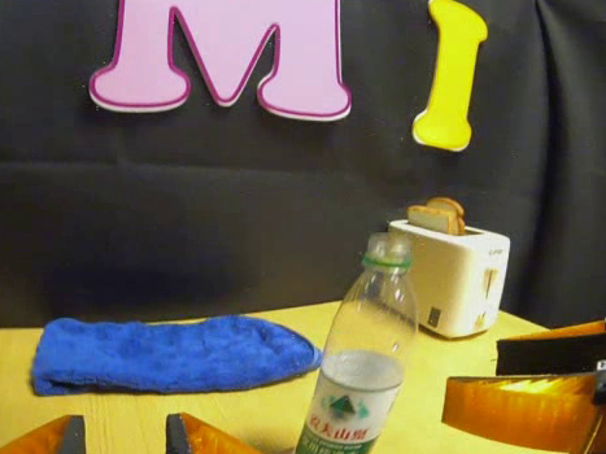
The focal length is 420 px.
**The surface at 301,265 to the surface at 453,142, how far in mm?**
348

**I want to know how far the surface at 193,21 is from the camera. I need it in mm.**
395

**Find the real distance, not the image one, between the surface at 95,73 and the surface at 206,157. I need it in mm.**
167

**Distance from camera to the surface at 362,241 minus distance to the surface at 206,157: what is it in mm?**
183

